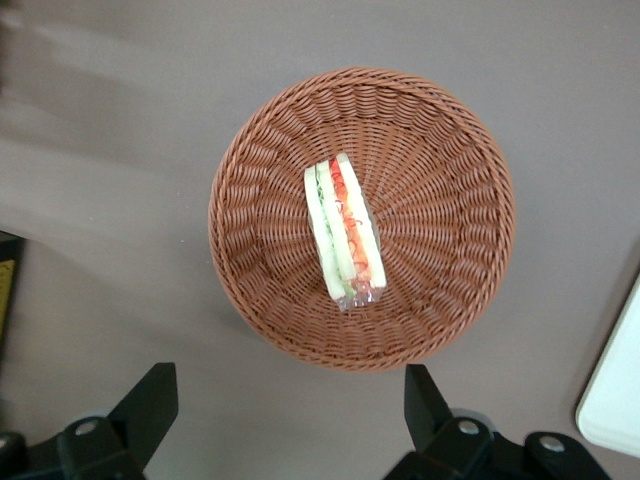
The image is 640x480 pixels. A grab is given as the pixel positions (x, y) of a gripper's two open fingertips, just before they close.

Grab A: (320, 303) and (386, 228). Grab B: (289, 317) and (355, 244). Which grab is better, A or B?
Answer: A

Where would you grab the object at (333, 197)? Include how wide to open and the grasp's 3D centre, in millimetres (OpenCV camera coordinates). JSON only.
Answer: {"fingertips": [[308, 263], [384, 227]], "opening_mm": 71, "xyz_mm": [20, 0, 332]}

